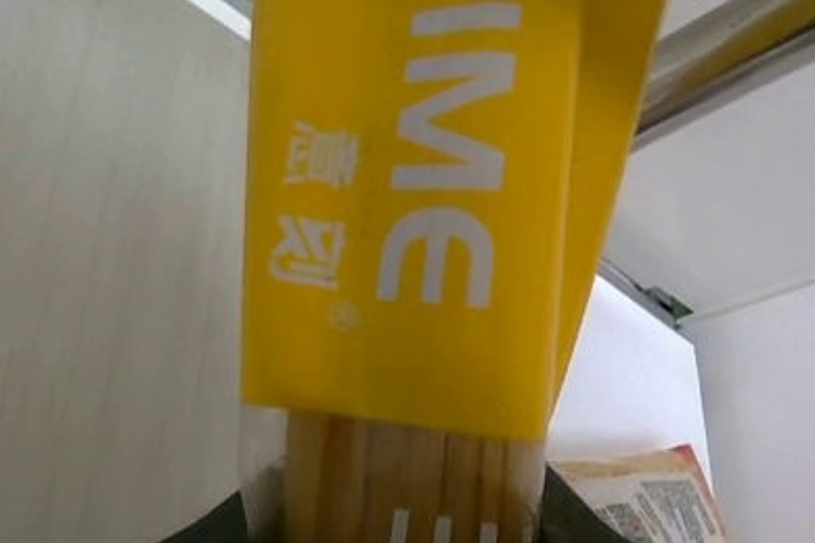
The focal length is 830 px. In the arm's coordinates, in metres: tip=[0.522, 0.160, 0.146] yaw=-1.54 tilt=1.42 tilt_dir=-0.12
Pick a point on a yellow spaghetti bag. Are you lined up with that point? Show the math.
Yellow spaghetti bag: pixel (426, 265)
Going straight down, the gripper lands at: (227, 533)
Error right in the image ≈ -0.039 m (measured in the arm's xy plane; from this camera angle, the point appears right of the landing spot)
Error up in the image ≈ 0.005 m
Image right, in the arm's axes = (cos(yaw), sin(yaw)) = (cos(-1.54), sin(-1.54)) = (0.031, -1.000)
Image up, in the arm's axes = (-sin(yaw), cos(yaw)) = (1.000, 0.031)
Move = error right · image right + error up · image up = -0.039 · (0.031, -1.000) + 0.005 · (1.000, 0.031) = (0.004, 0.039) m
New position = tip + move = (0.522, 0.160) + (0.004, 0.039) = (0.526, 0.199) m
Distance to move = √(0.004² + 0.039²) = 0.039 m
Lined up (within 0.02 m)? 0.039 ≥ 0.02, so no
